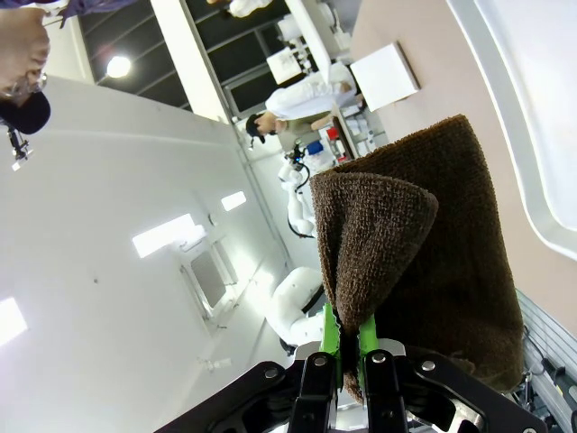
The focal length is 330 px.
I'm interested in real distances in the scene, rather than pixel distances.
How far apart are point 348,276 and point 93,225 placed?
7.567 feet

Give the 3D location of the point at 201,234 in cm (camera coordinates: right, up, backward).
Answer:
(-88.8, -9.1, -346.9)

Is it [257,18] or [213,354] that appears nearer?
[213,354]

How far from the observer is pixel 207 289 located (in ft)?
10.473

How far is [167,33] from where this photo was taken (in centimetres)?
572.3

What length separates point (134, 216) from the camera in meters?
2.507

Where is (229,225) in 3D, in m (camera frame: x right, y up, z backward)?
(-0.732, 0.020, -4.381)

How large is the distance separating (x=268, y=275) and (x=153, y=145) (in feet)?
8.851

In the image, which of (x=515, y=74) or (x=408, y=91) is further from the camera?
(x=408, y=91)

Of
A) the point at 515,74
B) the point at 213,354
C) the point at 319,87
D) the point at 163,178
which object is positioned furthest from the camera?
the point at 163,178

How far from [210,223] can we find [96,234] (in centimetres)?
187.4

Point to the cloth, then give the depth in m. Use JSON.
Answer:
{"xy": [425, 262], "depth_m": 0.136}

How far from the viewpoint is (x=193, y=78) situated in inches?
233.66

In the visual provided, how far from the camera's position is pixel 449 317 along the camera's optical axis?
137mm

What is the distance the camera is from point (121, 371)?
173.8 centimetres

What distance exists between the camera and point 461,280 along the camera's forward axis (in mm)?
137

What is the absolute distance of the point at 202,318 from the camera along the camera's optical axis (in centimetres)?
286.0

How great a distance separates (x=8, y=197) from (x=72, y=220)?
50.8cm
